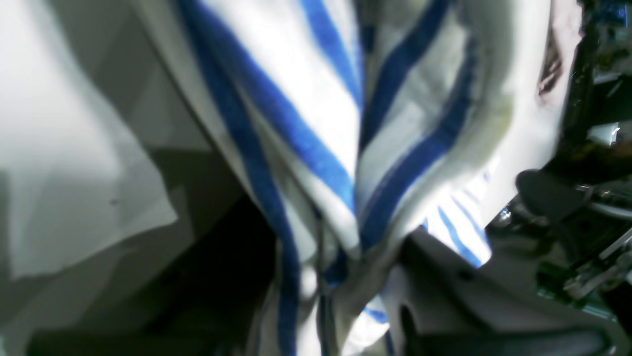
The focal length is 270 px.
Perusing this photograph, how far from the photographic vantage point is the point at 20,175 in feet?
0.195

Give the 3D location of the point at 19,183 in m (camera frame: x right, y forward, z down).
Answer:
(-0.069, 0.060, 0.001)

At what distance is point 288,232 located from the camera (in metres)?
0.083

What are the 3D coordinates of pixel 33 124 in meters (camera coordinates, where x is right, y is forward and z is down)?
(-0.065, 0.059, -0.013)

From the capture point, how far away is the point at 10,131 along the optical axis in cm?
5.7

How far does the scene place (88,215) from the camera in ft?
0.229

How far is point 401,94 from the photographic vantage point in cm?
9.2

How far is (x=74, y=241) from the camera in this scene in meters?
0.069

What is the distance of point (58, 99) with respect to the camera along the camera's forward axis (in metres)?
0.061

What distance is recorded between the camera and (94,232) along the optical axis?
0.235 feet

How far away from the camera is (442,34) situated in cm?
9.2
